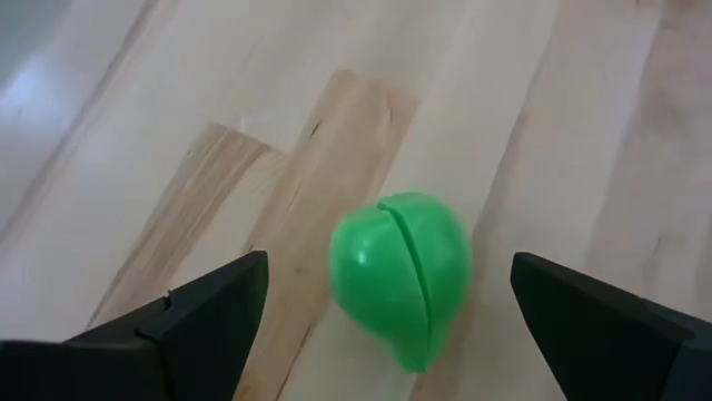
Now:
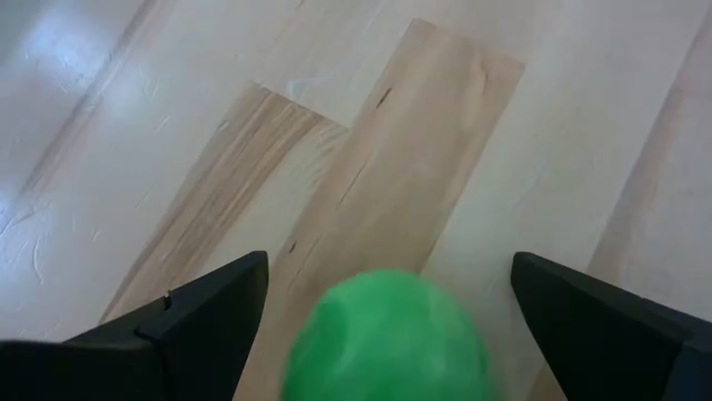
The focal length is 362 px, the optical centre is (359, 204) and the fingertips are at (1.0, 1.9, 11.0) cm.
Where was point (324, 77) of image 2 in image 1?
[269, 115]
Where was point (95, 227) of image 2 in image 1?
[81, 244]
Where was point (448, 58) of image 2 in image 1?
[364, 98]
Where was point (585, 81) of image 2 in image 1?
[461, 112]
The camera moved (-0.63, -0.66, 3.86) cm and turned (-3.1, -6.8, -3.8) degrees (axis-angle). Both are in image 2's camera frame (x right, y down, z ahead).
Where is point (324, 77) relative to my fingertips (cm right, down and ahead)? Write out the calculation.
In image 1: (269, 115)
Lens distortion: small
With the camera's turn undone = (269, 115) rotated by (3.1, 6.8, 3.8) degrees = (319, 92)
Shift in y = 92 − 77 = 15 px
Pixels from centre = 92 − 204 = -112 px
Depth = (focal length × move down − pixels from centre × move ahead) / shift = (362 × (-0.66) − (-112) × 3.86) / 15 = (-238.92 − (-432.32)) / 15 = 193.4 / 15 = 12.9 cm
Right of the camera = (x − centre x) × depth / focal length = (324 − 359) × 12.9 / 362 = -1.2 cm
Down from the camera = (y − centre y) × depth / focal length = (77 − 204) × 12.9 / 362 = -4.5 cm
Offset = (right, down, depth) − fingertips = (-1.2, -4.5, 12.9) − (1.0, 1.9, 11.0) = (-2.2, -6.4, 1.9) cm
Between the fingers? no
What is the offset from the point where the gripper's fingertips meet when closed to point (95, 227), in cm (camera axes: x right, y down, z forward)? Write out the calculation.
In image 1: (81, 244)
Lens distortion: small
With the camera's turn undone = (81, 244) rotated by (3.1, 6.8, 3.8) degrees = (143, 206)
Shift in x = 143 − 95 = 48 px
Pixels from centre = 143 − 359 = -216 px
Depth = (focal length × move right − pixels from centre × move ahead) / shift = (362 × (-0.63) − (-216) × 3.86) / 48 = (-228.06 − (-833.76)) / 48 = 605.7 / 48 = 12.6 cm
Right of the camera = (x − centre x) × depth / focal length = (95 − 359) × 12.6 / 362 = -9.2 cm
Down from the camera = (y − centre y) × depth / focal length = (227 − 204) × 12.6 / 362 = 0.8 cm
Offset = (right, down, depth) − fingertips = (-9.2, 0.8, 12.6) − (1.0, 1.9, 11.0) = (-10.2, -1.1, 1.6) cm
Between the fingers? no
